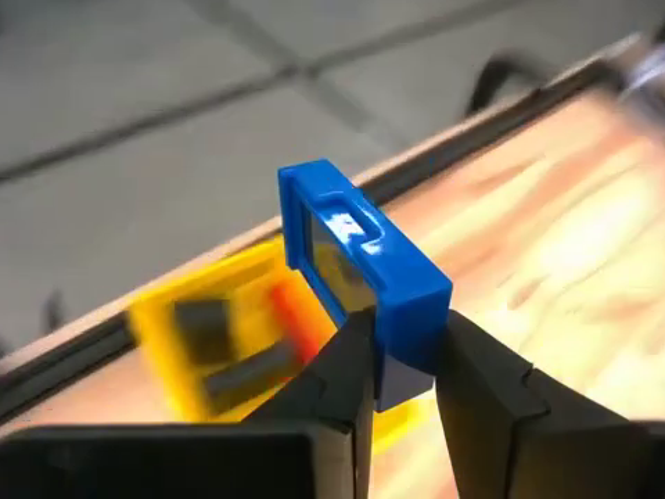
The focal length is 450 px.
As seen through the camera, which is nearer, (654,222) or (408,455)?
(408,455)

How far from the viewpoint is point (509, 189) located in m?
0.45

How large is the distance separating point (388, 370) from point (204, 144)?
6.623 feet

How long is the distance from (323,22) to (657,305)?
9.069 feet

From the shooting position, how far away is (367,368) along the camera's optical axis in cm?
7.7

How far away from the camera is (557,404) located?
0.195 feet

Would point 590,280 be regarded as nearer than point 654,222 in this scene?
Yes

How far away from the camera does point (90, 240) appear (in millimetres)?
1631

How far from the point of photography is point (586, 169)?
48.5cm

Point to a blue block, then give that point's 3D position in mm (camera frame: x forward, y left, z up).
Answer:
(363, 270), at (93, -7, -4)

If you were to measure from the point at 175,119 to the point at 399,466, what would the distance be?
2.08m

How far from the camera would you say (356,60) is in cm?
248.3

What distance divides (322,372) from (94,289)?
162.1cm

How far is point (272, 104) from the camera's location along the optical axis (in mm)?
2178

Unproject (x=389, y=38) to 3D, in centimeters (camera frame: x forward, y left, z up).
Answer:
(268.4, -34.9, 127.3)

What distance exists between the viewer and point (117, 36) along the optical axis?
2.50m

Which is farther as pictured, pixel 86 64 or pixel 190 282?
pixel 86 64

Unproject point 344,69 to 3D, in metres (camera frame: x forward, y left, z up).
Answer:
(2.409, -0.066, 0.961)
